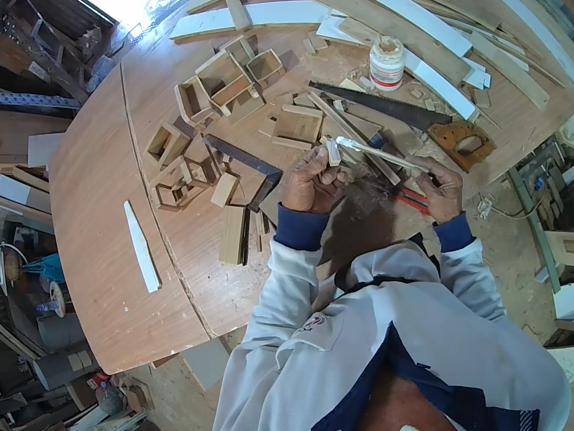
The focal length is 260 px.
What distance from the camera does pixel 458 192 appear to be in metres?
0.339

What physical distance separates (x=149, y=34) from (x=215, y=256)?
1041 mm

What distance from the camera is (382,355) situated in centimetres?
19.3

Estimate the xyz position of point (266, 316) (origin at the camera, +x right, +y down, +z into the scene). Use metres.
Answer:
(-0.033, 0.154, 0.378)

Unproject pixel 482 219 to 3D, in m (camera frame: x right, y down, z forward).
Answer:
(1.055, 0.024, 1.124)

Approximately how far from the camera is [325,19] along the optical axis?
56.3 centimetres

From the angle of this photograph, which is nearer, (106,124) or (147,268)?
(147,268)

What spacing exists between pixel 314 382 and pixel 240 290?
0.440 m

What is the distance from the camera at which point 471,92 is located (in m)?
0.477

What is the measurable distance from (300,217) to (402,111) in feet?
1.237

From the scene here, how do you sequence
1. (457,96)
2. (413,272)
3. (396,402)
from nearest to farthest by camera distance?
(396,402) → (413,272) → (457,96)

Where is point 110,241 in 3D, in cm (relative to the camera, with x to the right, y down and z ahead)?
(-65.2, 9.4, 79.6)

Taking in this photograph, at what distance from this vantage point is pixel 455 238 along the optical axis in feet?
1.132

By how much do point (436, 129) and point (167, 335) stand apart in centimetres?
93.5

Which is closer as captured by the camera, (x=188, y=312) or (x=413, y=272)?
(x=413, y=272)

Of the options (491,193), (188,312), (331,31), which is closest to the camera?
(331,31)

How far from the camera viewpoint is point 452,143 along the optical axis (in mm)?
479

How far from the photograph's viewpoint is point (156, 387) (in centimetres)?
164.0

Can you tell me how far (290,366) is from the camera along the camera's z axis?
0.249 metres

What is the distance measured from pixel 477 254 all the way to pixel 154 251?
0.808 meters

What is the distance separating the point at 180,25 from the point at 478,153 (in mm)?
1073

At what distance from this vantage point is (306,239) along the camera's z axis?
1.218 ft

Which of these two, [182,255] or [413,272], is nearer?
[413,272]
